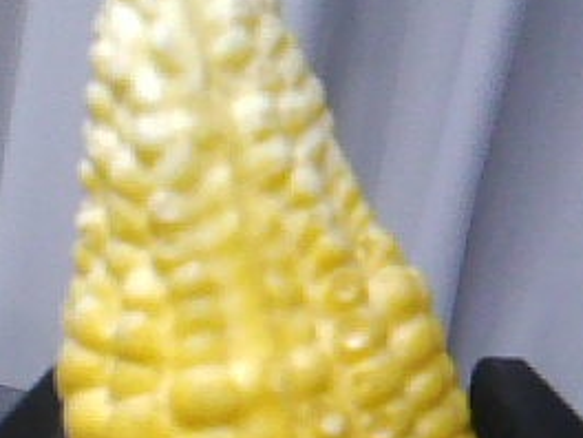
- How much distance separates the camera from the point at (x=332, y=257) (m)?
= 0.092
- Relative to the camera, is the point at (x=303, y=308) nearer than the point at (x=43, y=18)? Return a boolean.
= true
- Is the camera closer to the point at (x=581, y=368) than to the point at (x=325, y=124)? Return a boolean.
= false
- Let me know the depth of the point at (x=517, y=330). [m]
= 0.789
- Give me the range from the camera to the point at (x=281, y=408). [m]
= 0.084
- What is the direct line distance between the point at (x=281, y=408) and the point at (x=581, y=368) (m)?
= 0.732
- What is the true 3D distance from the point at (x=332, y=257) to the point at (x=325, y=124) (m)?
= 0.014
